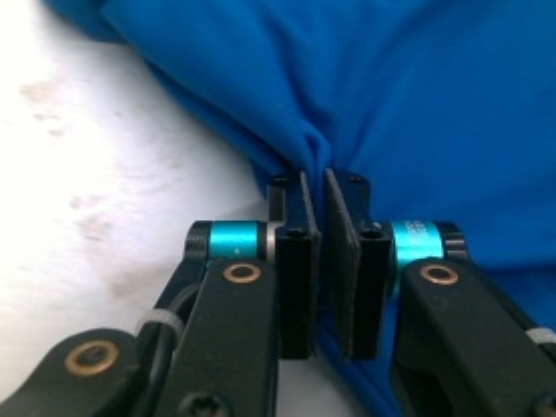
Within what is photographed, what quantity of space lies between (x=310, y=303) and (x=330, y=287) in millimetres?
12

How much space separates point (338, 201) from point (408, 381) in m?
0.037

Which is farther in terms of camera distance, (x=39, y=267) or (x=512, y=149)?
(x=512, y=149)

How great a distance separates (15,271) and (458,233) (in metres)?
0.100

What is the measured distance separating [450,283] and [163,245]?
0.070 metres

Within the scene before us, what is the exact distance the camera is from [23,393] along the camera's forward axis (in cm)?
5.2

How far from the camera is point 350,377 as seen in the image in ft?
0.286

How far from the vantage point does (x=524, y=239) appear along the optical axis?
117mm

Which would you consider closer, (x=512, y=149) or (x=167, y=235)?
(x=167, y=235)

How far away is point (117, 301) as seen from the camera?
10.3cm

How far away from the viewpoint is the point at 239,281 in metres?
0.072

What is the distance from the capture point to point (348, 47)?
0.469ft

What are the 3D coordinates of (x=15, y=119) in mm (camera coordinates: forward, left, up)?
(124, 76, 26)

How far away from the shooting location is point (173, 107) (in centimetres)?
13.5

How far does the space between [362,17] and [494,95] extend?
0.056 metres

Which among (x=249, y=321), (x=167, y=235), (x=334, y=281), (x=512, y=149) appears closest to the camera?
(x=249, y=321)

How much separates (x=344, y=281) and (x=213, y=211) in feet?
0.152

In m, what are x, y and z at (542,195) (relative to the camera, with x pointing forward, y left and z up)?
(0.131, -0.080, 0.004)

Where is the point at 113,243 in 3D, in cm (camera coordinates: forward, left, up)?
(11.0, 4.2, -0.9)

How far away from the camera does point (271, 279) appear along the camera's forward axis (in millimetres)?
73

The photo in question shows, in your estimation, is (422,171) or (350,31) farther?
(350,31)

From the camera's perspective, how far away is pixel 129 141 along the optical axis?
0.415 feet

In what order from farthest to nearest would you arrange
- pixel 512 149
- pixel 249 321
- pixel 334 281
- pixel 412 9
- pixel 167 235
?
pixel 412 9 > pixel 512 149 > pixel 167 235 > pixel 334 281 > pixel 249 321
